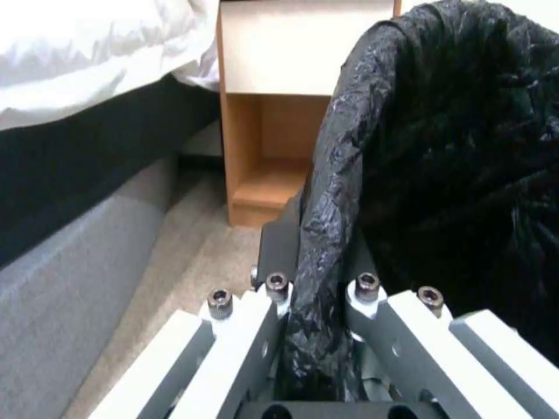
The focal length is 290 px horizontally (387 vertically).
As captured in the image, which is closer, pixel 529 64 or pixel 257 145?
pixel 529 64

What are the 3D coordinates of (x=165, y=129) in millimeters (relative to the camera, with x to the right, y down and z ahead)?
(-247, -132, 606)

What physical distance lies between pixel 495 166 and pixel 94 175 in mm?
500

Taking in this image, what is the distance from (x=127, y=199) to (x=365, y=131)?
1.848 ft

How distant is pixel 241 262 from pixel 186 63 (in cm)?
33.7

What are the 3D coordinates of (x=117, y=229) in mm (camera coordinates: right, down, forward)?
(-302, 24, 524)

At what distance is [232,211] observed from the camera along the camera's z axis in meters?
0.79

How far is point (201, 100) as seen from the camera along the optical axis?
2.442 feet

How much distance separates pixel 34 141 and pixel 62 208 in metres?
0.08

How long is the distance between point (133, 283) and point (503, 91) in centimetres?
62.4

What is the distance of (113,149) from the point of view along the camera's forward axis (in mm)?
471

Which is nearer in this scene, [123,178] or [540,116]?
[540,116]

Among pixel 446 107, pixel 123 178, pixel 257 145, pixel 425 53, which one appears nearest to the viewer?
pixel 425 53

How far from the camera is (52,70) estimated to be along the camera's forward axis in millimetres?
303

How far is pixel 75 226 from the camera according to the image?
419mm

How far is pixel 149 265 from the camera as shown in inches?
26.03

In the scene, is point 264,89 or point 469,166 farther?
point 264,89

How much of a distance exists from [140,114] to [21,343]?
313 mm

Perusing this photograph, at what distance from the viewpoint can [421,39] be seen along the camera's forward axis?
14.7 centimetres

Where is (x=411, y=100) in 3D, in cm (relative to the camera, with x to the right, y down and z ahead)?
(7.5, -4.8, 16.3)

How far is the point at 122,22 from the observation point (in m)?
0.38

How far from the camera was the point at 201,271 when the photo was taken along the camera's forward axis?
646 mm

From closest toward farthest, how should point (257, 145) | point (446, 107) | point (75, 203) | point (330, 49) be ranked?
point (446, 107) → point (75, 203) → point (330, 49) → point (257, 145)
